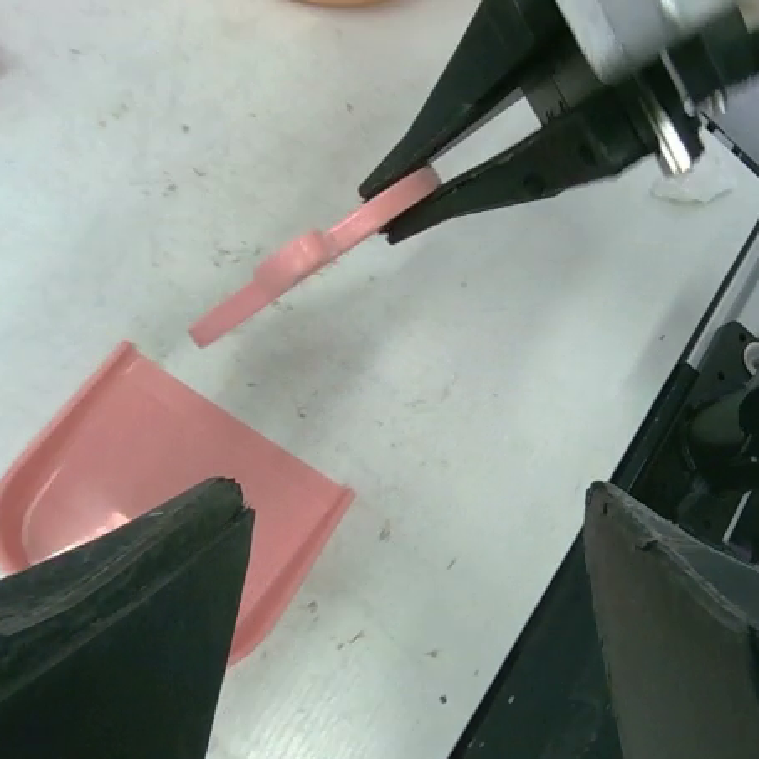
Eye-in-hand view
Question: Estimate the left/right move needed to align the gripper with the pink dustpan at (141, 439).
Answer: I'd say 14.9cm left.

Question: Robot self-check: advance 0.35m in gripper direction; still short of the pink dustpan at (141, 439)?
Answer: Nope.

